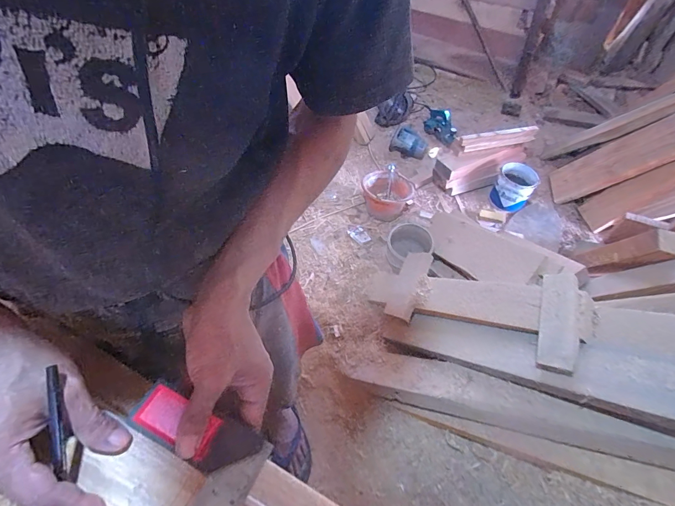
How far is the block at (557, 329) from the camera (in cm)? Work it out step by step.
Edge pixels: (563, 271), (556, 372)
True size ≈ 23.9 cm
Size in the image = √((563 - 556)² + (372 - 271)²) = 101 px
Focal length ≈ 350 px
Distance from the camera = focal length × true size / size in the image = 350 × 23.9 / 101 = 82.8 cm
